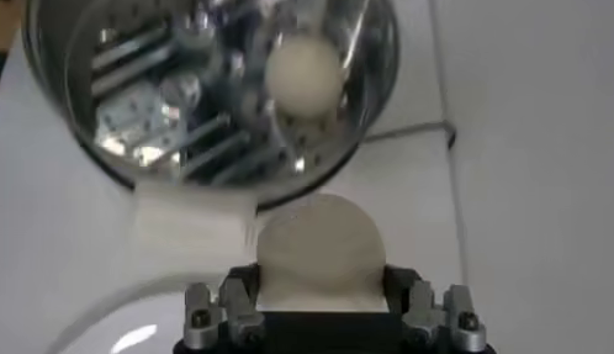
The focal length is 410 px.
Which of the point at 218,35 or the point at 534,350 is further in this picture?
the point at 534,350

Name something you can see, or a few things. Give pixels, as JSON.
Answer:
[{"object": "baozi", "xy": [318, 249]}]

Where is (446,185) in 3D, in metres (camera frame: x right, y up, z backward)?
(0.190, -0.012, -0.557)

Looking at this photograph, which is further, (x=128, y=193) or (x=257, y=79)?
(x=128, y=193)

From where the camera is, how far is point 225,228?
286 millimetres

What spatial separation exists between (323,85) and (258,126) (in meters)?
0.069

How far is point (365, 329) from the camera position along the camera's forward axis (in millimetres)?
158

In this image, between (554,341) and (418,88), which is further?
(418,88)

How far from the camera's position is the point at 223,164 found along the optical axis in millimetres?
353

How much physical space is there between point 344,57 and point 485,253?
1.031ft

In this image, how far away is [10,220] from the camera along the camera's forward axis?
17.29 inches

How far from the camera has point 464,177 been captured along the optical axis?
557 mm

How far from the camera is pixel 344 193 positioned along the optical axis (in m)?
0.526

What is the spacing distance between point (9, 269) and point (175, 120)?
0.254 meters

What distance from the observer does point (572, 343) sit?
0.500 metres

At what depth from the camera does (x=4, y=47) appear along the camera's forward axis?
1.295m

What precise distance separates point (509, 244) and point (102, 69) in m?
0.513

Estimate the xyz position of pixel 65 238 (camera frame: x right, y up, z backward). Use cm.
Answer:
(-26.6, -6.8, -44.3)
